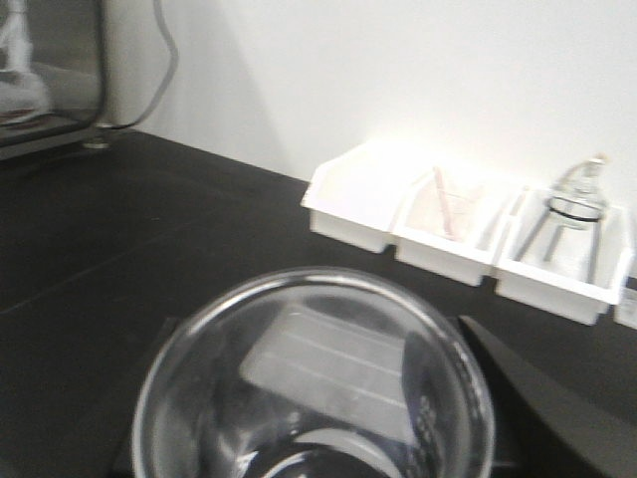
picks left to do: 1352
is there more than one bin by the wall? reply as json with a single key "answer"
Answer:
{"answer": "yes"}
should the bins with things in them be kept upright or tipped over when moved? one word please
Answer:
upright
camera to pixel (x=534, y=305) distance pls
No need to be exact.
Answer:
Approximately 71 centimeters.
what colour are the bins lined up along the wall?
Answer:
the bins are white.
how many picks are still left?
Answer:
there are 1352 picks left to do.
